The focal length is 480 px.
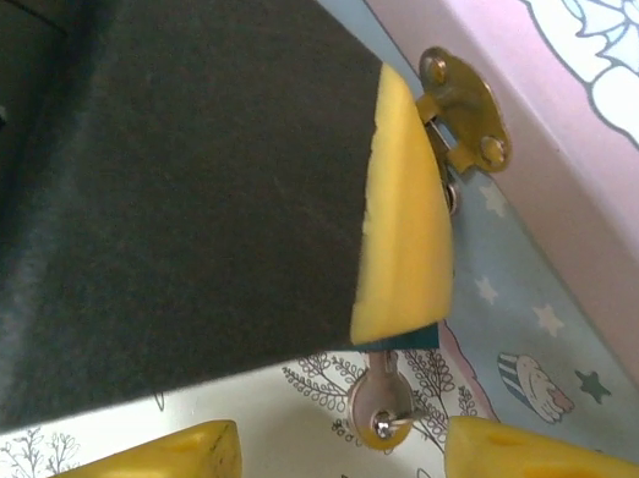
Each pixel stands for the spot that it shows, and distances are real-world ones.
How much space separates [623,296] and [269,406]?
0.267 ft

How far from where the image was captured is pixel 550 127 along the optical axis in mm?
64

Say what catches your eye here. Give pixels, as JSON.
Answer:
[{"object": "apparent key", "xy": [381, 412]}]

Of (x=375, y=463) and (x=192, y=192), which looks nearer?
(x=192, y=192)

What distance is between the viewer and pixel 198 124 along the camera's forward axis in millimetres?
47

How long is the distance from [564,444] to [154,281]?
0.069 meters

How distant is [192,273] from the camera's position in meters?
0.044

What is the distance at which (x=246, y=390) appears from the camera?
0.116m

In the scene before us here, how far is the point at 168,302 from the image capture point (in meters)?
0.042

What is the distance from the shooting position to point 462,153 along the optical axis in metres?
0.081

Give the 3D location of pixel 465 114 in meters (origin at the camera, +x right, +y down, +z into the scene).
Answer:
(0.023, -0.020, 0.076)

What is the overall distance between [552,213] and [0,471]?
0.121 meters

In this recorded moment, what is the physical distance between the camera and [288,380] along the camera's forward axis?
4.65 inches

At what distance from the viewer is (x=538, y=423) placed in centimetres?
10.7

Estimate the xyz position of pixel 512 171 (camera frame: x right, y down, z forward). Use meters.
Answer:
(0.030, -0.010, 0.074)

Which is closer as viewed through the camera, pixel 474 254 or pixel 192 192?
pixel 192 192

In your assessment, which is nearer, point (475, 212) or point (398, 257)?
point (398, 257)

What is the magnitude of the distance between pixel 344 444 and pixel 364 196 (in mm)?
82
